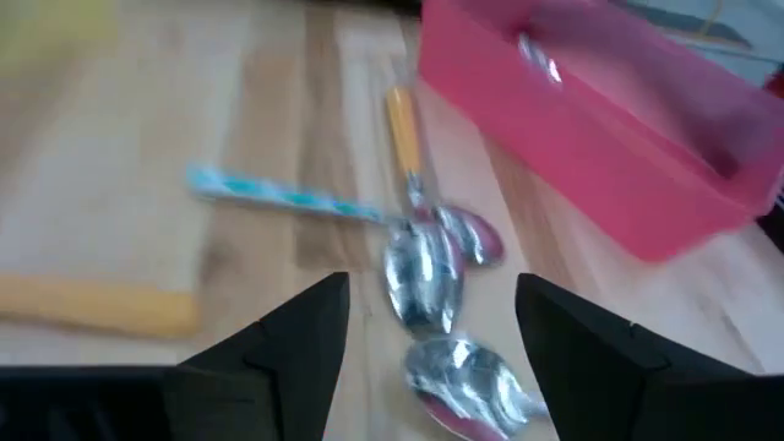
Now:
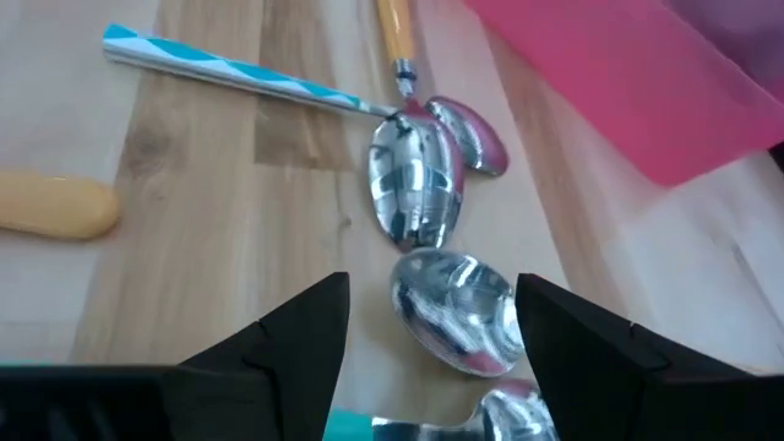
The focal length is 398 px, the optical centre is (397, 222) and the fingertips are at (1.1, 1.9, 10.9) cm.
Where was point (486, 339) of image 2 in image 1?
[485, 412]
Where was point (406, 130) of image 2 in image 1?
[415, 235]
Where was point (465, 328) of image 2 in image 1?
[465, 401]
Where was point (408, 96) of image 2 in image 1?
[417, 205]
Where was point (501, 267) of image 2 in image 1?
[500, 345]
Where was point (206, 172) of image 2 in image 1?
[258, 278]
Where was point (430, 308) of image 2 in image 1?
[436, 385]
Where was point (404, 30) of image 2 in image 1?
[413, 145]
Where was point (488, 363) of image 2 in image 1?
[487, 432]
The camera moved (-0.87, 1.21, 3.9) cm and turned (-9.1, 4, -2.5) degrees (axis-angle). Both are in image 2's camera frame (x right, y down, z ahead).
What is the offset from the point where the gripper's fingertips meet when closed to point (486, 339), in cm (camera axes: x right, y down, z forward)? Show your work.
In image 1: (485, 412)
Lens distortion: small
With the camera's turn undone = (485, 412) rotated by (9.1, -4, 2.5) degrees = (445, 340)
Disparity in x = 445 - 486 = -41 px
Pixels from centre = 445 - 397 = 48 px
Depth = (focal length * move right - pixels from centre * move ahead) / disparity = (398 * (-0.87) - 48 * 3.9) / (-41) = (-346.26 - 187.2) / (-41) = -533.46 / (-41) = 13.0 cm
Right of the camera = (x - centre x) * depth / focal length = (486 - 397) * 13.0 / 398 = 2.9 cm
Down from the camera = (y - centre y) * depth / focal length = (339 - 222) * 13.0 / 398 = 3.8 cm
From the fingertips = (right, down, depth) - fingertips = (2.9, 3.8, 13.0) - (1.1, 1.9, 10.9) = (1.8, 1.9, 2.1) cm
Is that point where the fingertips would close? no
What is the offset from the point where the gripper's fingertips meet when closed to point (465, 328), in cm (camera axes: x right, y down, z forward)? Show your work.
In image 1: (465, 401)
Lens distortion: small
With the camera's turn undone = (465, 401) rotated by (9.1, -4, 2.5) degrees = (428, 330)
Disparity in x = 428 - 465 = -37 px
Pixels from centre = 428 - 397 = 31 px
Depth = (focal length * move right - pixels from centre * move ahead) / disparity = (398 * (-0.87) - 31 * 3.9) / (-37) = (-346.26 - 120.9) / (-37) = -467.16 / (-37) = 12.6 cm
Right of the camera = (x - centre x) * depth / focal length = (465 - 397) * 12.6 / 398 = 2.2 cm
Down from the camera = (y - centre y) * depth / focal length = (328 - 222) * 12.6 / 398 = 3.4 cm
From the fingertips = (right, down, depth) - fingertips = (2.2, 3.4, 12.6) - (1.1, 1.9, 10.9) = (1.1, 1.5, 1.7) cm
Is that point where the fingertips would close? no
